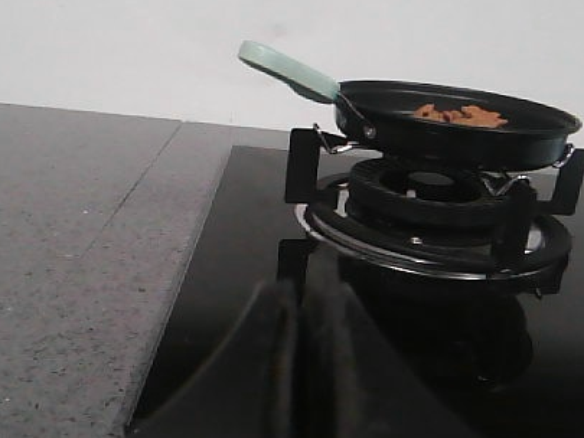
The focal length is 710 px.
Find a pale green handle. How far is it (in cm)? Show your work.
Pixel: (289, 69)
Opposite edges: (240, 49), (337, 97)
Apparent span = √((337 − 240)² + (97 − 49)²) = 108 px
True span ≈ 6.2 cm
Depth = focal length × true span / apparent span = 710 × 6.2 / 108 = 40.8 cm
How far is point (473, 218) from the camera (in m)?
0.43
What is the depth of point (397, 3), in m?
0.71
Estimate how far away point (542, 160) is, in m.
0.42
